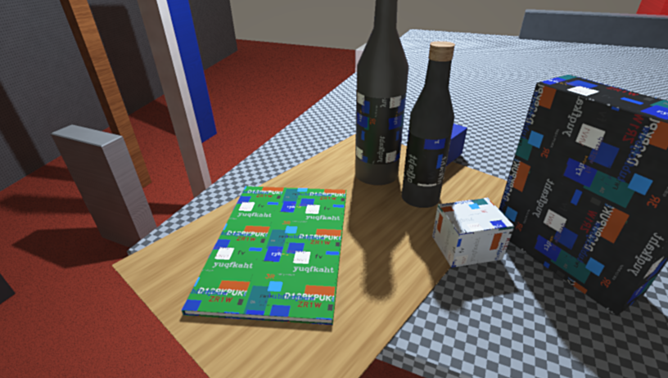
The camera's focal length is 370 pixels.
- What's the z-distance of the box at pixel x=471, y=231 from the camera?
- About 16.7 in.
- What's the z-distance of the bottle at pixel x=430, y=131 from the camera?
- About 19.1 in.
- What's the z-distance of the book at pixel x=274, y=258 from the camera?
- About 18.0 in.
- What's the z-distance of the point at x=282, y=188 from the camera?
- About 23.1 in.
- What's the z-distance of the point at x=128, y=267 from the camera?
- About 18.2 in.
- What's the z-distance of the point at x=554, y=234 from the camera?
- About 16.9 in.
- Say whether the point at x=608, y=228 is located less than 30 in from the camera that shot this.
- Yes.
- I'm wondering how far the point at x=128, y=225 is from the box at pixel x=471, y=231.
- About 66.8 in.
